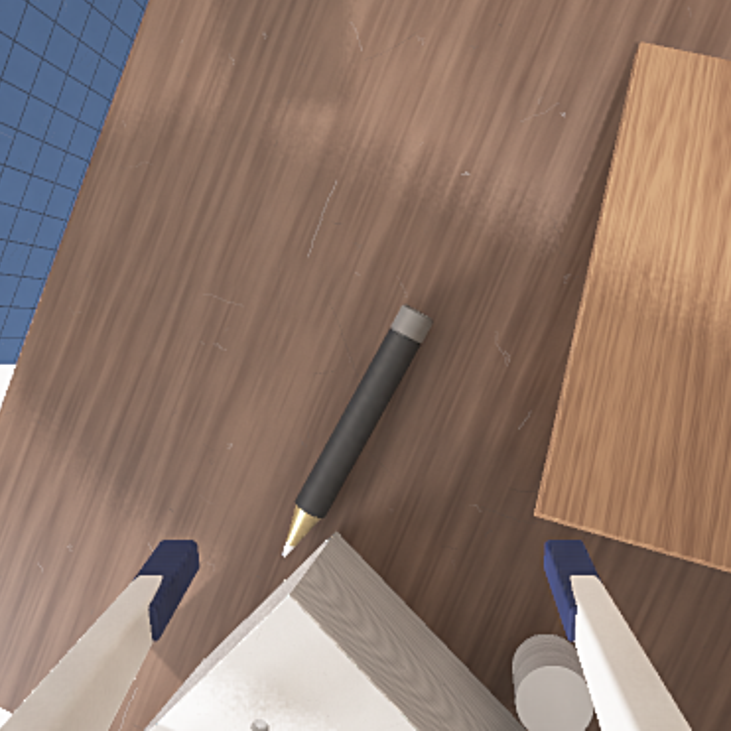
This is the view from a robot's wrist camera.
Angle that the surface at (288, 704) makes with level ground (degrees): 0
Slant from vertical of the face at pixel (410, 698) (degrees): 0
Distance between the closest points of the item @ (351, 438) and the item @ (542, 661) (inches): 4.0
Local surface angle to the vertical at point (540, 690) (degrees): 90
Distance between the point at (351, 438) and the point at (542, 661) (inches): 4.6
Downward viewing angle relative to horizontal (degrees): 79
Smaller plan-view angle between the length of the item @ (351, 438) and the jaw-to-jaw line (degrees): 61
